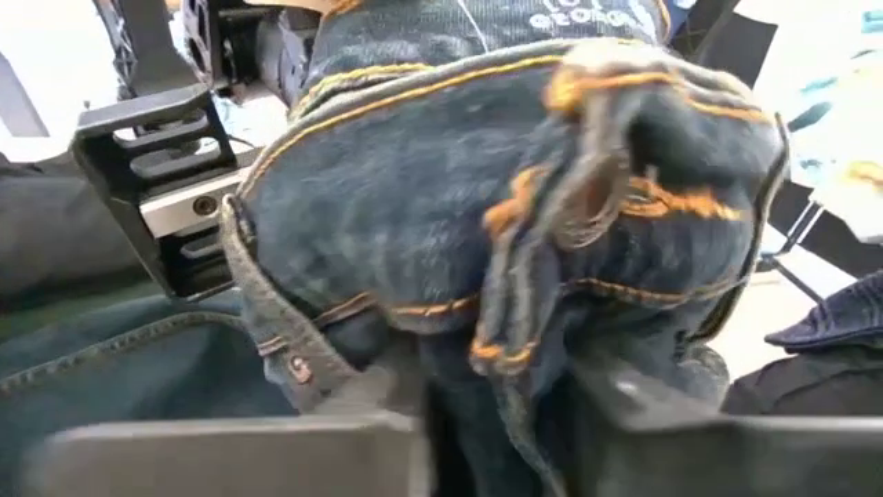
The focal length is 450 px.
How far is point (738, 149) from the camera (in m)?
0.077
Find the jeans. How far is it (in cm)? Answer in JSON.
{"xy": [501, 205], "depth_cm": 7.1}
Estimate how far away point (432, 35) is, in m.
0.092
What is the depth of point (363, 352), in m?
0.088
